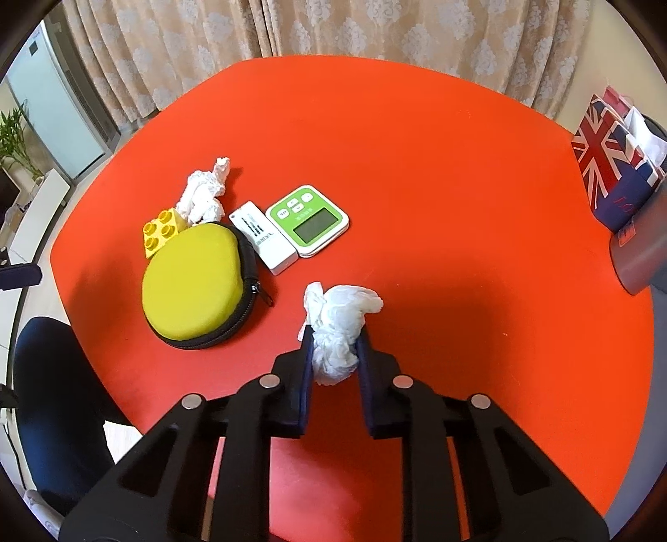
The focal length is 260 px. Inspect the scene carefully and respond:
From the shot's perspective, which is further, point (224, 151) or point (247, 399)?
point (224, 151)

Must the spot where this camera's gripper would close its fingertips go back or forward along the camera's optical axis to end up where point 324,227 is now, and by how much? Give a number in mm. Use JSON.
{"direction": "forward", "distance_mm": 27}

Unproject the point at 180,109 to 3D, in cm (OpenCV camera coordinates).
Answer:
(-24.0, -25.2, 29.1)

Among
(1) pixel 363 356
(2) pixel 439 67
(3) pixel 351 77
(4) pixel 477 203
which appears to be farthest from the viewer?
(2) pixel 439 67

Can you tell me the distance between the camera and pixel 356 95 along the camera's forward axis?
24.5cm

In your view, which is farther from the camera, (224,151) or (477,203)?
(224,151)

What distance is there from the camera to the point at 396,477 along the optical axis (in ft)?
0.314

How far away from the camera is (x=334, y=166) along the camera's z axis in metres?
0.189

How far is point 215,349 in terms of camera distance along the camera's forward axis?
13.3 cm

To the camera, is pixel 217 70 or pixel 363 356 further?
pixel 217 70

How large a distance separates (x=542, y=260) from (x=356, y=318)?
148 mm

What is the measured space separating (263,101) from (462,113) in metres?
0.237

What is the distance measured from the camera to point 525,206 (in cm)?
16.2

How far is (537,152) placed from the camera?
7.67 inches

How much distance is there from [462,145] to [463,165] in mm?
32

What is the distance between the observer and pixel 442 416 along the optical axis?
0.061m

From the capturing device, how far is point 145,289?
124 millimetres

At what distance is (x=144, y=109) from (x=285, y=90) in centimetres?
166.9

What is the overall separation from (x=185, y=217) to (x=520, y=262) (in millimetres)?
241

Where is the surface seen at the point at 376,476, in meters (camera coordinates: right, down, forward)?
(0.022, 0.104, 0.097)

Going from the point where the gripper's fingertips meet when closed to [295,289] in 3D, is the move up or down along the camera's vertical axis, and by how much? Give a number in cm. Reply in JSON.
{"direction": "up", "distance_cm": 2.5}

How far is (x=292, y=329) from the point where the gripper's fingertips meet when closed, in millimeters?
25

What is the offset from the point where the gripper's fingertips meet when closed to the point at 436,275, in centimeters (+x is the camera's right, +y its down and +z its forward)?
(6.0, -3.3, 1.4)

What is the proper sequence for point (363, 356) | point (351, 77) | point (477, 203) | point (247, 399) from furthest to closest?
point (351, 77) > point (477, 203) > point (363, 356) > point (247, 399)

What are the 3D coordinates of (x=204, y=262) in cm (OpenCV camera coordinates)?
(-7.0, -0.5, 12.7)

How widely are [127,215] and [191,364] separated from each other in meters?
0.179

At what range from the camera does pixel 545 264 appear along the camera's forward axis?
13.9 centimetres
